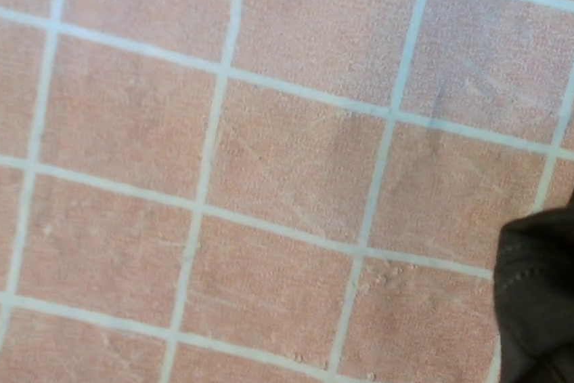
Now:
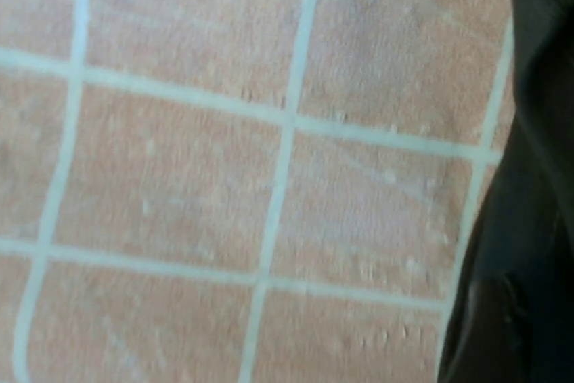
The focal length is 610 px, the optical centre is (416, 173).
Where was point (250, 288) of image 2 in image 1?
out of view
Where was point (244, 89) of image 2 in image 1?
[297, 353]
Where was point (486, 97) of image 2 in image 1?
[487, 363]
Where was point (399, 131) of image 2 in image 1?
out of view
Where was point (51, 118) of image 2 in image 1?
[152, 369]
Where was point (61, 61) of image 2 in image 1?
[163, 328]
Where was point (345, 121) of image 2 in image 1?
[374, 380]
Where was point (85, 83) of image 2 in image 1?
[179, 343]
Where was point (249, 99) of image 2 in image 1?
[300, 361]
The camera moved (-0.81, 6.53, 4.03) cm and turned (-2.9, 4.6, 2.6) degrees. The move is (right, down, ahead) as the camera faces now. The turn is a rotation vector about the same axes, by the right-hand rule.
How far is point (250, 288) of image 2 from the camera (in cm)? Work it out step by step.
Match in image 1: out of view, so can't triangulate
Depth by eye ≈ 15.0 cm
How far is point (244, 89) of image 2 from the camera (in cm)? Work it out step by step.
Match in image 1: (297, 353)
Lens distortion: small
Corrected for the turn = (297, 353) rotated by (2.9, -4.6, -2.6) degrees = (255, 329)
Parallax in y = 329 − 89 = 240 px
Pixels from centre = 329 − 173 = 156 px
Depth = (focal length × move down − pixels from centre × move ahead) / parallax = (610 × 6.53 − 156 × 4.03) / 240 = (3983.3 − 628.68) / 240 = 3354.62 / 240 = 14.0 cm
